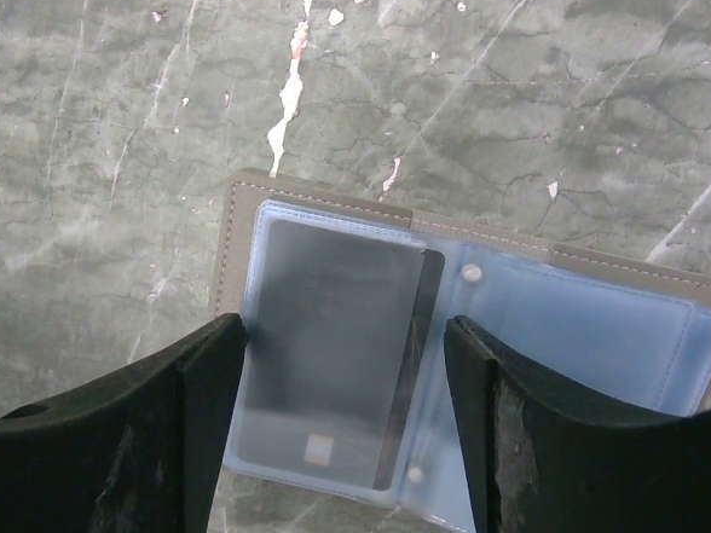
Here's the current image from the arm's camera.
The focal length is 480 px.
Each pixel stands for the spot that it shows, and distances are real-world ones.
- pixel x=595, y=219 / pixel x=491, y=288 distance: 3.7 centimeters.
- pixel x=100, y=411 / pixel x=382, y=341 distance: 9.5 centimeters.
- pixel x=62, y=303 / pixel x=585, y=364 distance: 17.9 centimeters.
